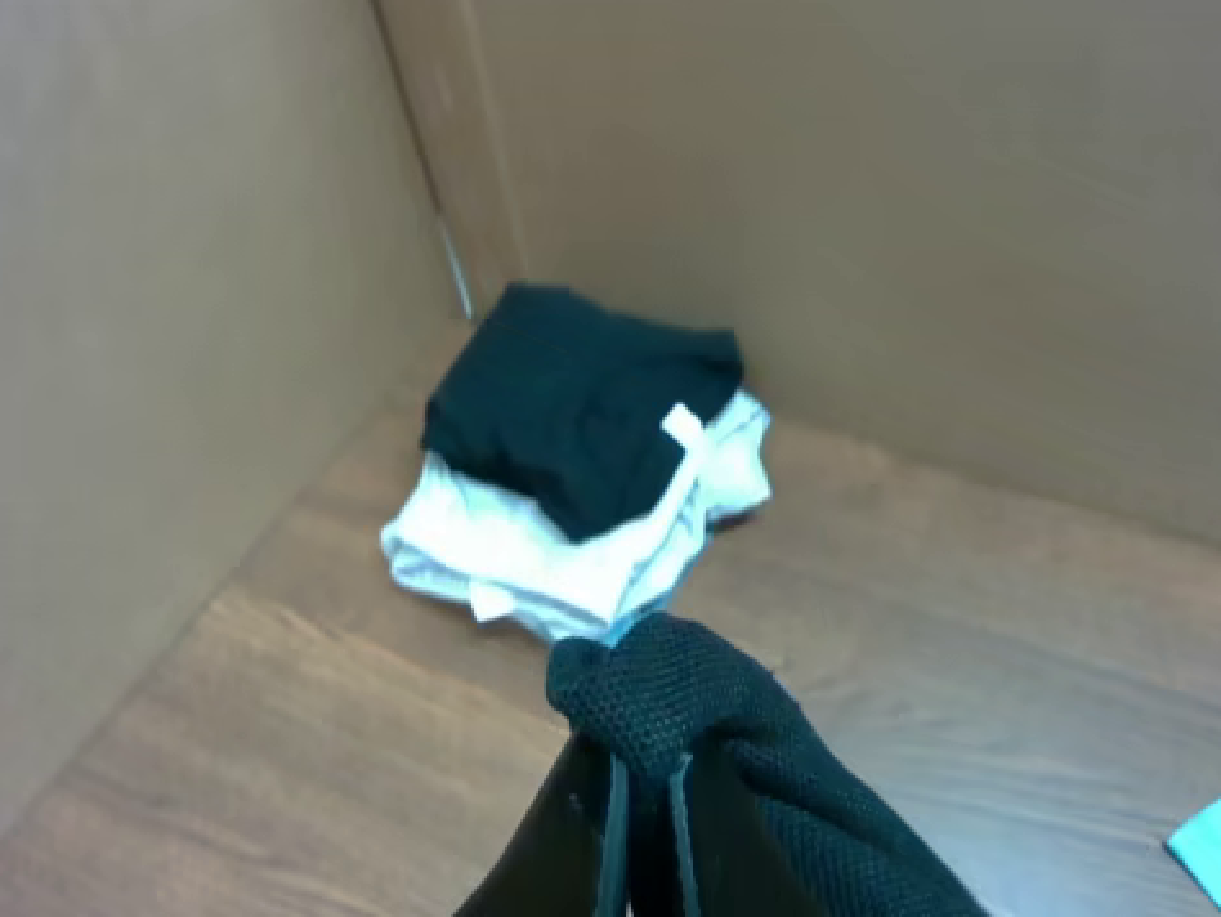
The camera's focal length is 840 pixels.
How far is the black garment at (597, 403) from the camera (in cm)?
73.1
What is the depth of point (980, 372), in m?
0.696
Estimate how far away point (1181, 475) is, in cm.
69.9
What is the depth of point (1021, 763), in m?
0.623
